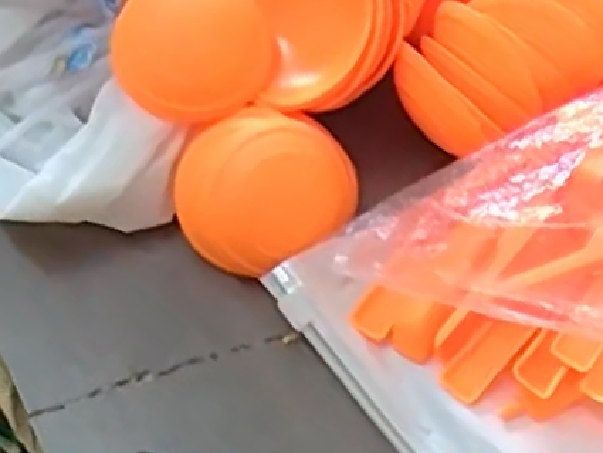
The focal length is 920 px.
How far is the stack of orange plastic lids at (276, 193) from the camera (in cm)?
32.0
